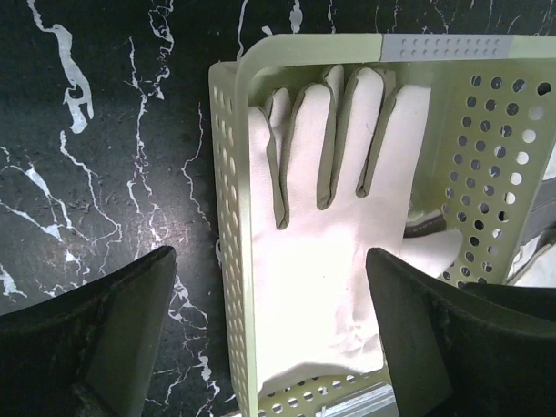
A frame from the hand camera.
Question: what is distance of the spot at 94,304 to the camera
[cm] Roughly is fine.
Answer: 8 cm

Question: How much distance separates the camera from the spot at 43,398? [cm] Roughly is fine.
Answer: 7 cm

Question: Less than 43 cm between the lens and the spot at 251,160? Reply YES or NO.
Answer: YES

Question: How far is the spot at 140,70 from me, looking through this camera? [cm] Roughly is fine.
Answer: 19 cm

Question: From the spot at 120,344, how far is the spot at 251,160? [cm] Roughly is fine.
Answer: 13 cm

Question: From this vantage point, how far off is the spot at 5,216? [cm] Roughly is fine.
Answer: 19 cm

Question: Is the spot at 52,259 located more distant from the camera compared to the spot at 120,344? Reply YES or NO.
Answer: YES

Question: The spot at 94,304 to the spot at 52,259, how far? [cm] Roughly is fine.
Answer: 16 cm

